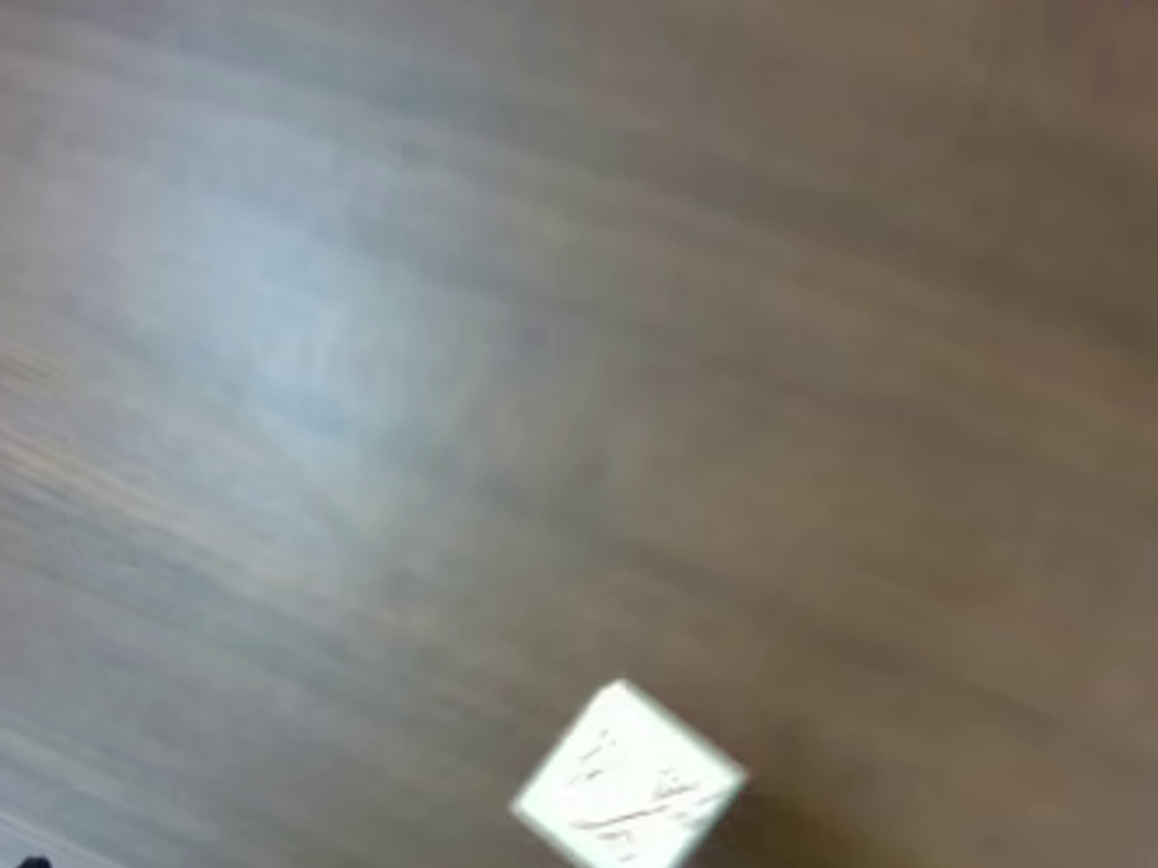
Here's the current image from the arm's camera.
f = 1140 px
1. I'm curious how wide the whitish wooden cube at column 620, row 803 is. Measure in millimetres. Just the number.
30
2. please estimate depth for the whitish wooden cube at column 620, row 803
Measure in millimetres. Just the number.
208
